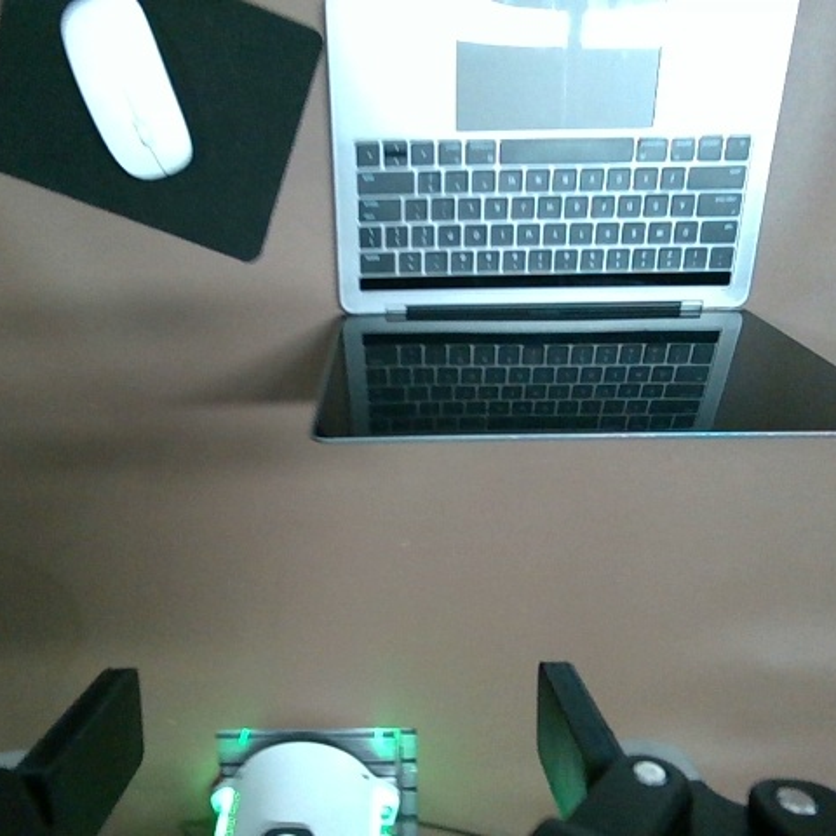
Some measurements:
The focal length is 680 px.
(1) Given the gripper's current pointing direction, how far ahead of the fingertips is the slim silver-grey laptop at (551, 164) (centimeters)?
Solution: 32.1 cm.
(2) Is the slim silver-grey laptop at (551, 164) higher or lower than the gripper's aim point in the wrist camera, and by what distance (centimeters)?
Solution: Up 21.5 cm.
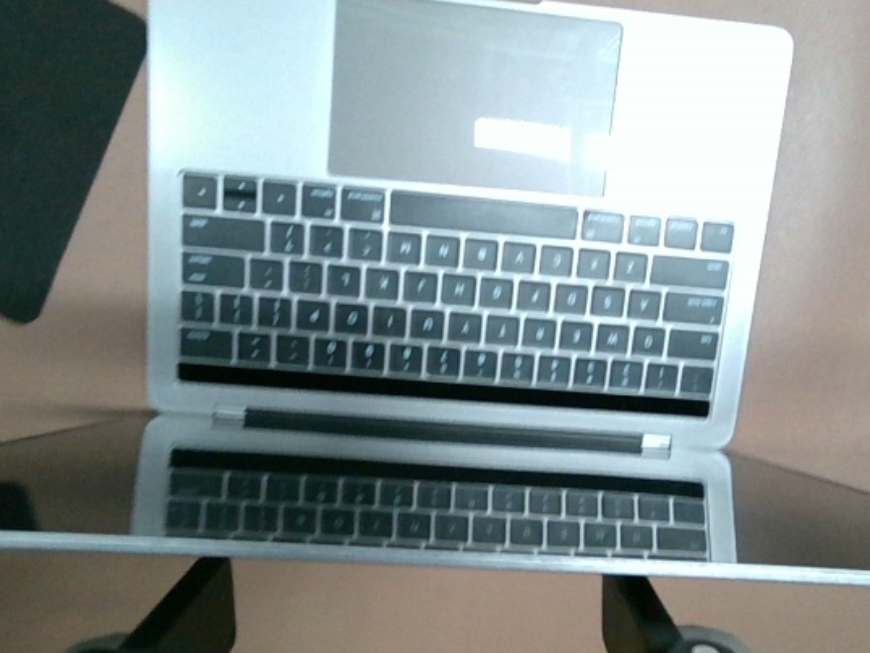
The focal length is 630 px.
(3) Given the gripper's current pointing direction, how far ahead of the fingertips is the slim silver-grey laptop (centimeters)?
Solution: 15.1 cm.
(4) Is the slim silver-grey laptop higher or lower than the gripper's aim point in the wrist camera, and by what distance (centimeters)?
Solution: Up 10.0 cm.
